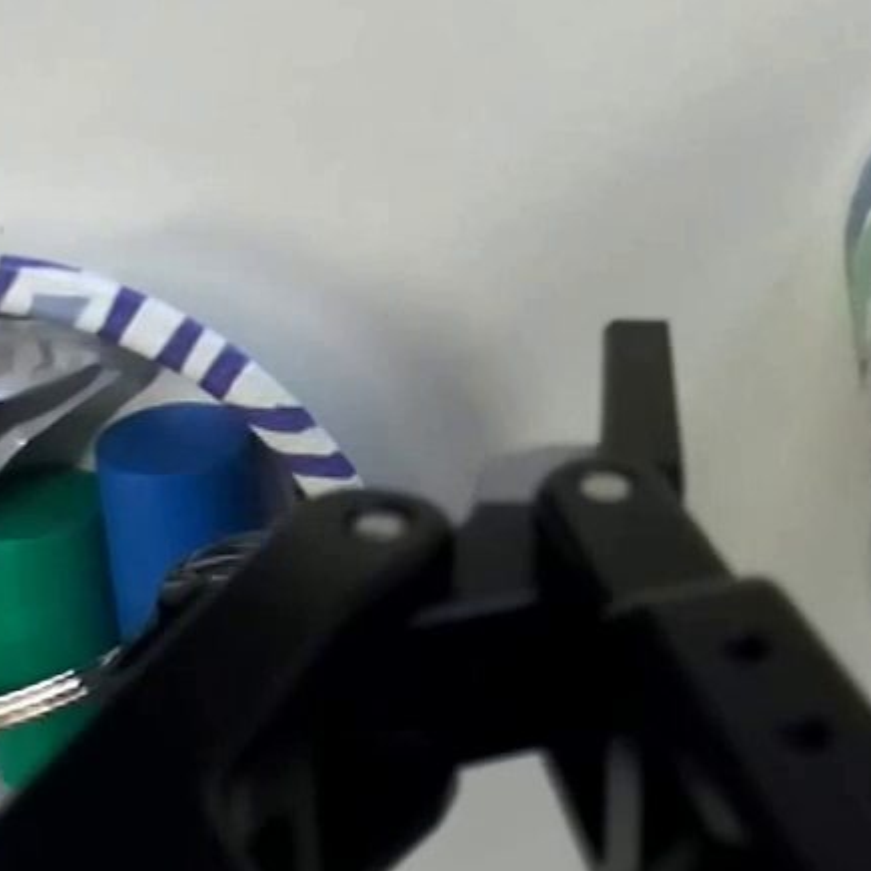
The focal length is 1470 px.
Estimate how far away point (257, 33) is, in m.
0.26
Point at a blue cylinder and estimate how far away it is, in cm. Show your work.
Location: (175, 453)
Edge pixels: (102, 526), (267, 505)
Span in pixels = sqrt((267 - 102)**2 + (526 - 505)**2) = 166 px
True span ~ 3.1 cm
Depth = focal length * true span / span in pixels = 1470 * 3.1 / 166 = 27.5 cm
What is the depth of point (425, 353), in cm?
28.9
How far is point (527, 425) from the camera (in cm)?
29.5
